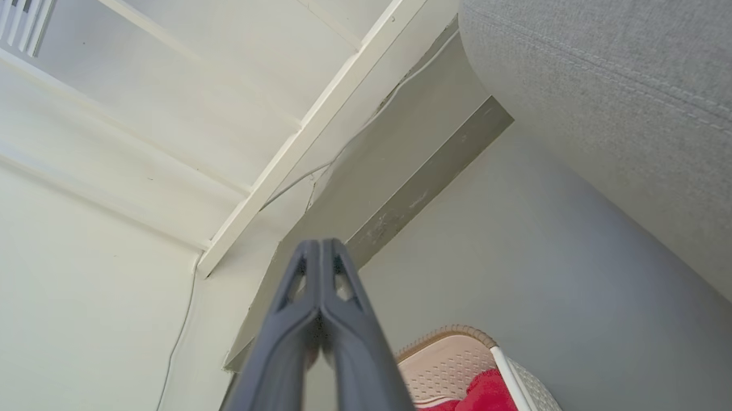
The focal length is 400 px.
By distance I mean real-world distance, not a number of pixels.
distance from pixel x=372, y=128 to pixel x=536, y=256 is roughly 54 centimeters
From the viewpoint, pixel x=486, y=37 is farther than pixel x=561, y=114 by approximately 7 centimeters.
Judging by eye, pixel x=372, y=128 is 100 centimeters from the camera.
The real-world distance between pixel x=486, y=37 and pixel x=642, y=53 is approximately 18 centimeters.
